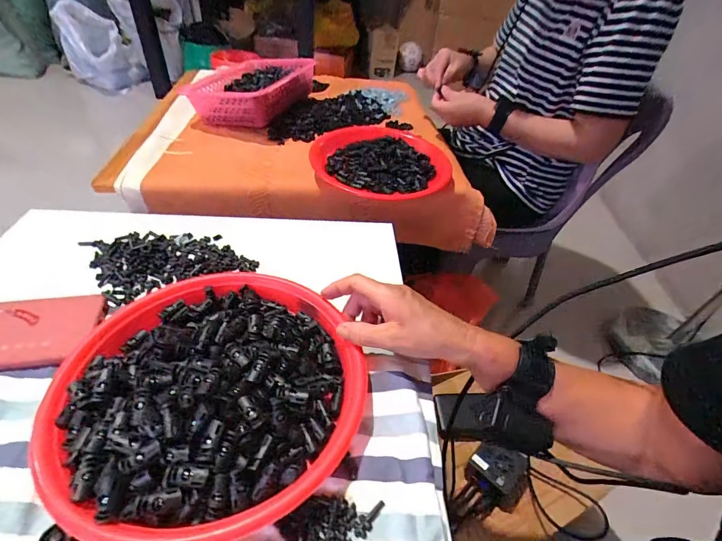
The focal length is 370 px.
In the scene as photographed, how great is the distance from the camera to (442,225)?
754mm

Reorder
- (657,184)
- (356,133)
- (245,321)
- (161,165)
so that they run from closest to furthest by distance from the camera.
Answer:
(245,321) → (161,165) → (356,133) → (657,184)

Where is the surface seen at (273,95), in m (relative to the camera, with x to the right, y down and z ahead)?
(-0.179, -0.359, 0.755)

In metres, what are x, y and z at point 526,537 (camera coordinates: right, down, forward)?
(0.249, 0.401, 0.554)

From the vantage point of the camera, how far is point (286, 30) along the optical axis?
244.8 centimetres

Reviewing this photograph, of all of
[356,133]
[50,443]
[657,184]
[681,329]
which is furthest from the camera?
[657,184]

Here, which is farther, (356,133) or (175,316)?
(356,133)

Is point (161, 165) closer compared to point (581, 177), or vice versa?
point (161, 165)

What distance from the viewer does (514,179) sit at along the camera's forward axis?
2.706 ft

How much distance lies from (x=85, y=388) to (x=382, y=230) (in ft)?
1.343

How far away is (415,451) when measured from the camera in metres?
0.309

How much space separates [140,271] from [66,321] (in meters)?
0.092

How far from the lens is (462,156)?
907mm

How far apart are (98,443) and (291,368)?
0.148 metres

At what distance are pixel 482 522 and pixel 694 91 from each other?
51.07 inches

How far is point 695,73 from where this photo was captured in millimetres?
1023

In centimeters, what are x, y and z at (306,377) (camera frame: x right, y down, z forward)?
(-4.9, 9.5, 32.8)

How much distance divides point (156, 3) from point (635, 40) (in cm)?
244.7

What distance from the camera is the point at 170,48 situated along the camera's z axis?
91.05 inches

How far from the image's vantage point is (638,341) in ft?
3.795

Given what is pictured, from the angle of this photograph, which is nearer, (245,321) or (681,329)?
(245,321)

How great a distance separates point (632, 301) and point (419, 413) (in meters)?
1.502

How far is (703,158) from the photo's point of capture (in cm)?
126.6
